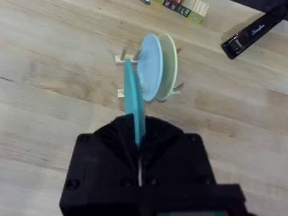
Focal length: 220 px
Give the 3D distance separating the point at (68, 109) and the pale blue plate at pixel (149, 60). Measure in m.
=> ~0.176 m
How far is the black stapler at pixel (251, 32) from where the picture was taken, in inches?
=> ~17.1 in
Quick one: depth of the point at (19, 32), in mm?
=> ~408 mm
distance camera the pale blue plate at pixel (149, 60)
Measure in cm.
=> ~37.5 cm
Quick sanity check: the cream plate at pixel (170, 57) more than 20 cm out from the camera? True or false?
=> true
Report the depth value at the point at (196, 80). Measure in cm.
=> ~46.7 cm
